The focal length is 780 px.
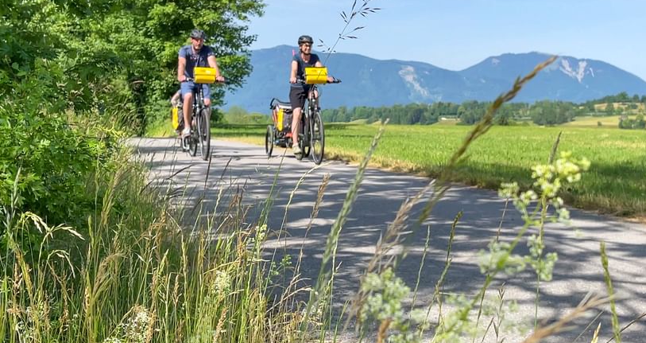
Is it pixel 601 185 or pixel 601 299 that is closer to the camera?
pixel 601 299

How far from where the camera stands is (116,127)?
28.4ft

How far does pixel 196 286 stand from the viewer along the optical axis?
340 cm

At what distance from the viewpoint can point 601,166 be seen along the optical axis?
48.2 ft

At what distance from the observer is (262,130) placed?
137 ft

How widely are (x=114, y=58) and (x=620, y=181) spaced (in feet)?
28.4

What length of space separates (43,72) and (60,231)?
3.29 ft

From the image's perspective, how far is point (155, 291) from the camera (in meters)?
2.48

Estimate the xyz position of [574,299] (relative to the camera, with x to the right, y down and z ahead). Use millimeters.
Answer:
(1474, 749, 4555)

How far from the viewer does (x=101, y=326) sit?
3.13 metres

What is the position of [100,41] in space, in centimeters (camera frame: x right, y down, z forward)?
(-1081, -629, 3794)

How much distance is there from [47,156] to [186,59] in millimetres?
10348

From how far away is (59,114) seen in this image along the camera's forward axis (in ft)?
11.2

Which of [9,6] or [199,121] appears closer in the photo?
[9,6]

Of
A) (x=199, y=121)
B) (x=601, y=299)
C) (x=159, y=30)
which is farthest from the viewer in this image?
(x=159, y=30)

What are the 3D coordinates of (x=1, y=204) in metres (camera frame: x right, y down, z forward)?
(-1.28, 0.13, 3.10)

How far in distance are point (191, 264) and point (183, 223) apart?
0.70 metres

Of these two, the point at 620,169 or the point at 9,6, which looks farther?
the point at 620,169

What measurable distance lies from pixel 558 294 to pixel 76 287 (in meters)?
2.77

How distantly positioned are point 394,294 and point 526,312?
3.40m

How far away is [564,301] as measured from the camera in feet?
14.8

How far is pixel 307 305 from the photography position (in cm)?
148

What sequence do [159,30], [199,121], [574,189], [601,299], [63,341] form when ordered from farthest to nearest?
1. [159,30]
2. [199,121]
3. [574,189]
4. [63,341]
5. [601,299]
